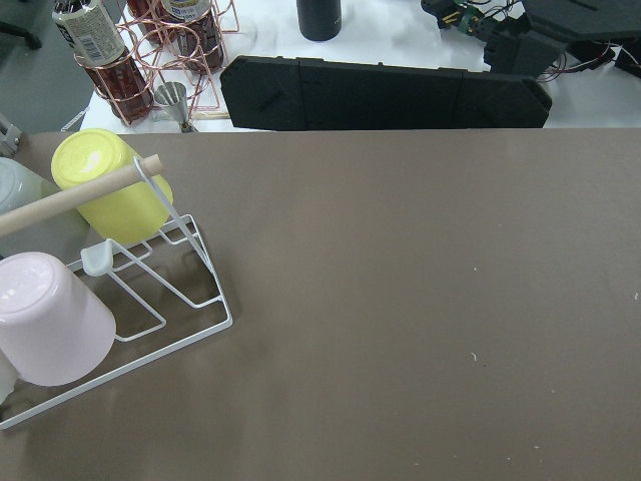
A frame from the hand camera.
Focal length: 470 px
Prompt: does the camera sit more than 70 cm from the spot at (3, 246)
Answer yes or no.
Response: no

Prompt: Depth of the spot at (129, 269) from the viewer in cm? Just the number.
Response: 48.1

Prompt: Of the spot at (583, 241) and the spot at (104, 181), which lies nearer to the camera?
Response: spot at (104, 181)

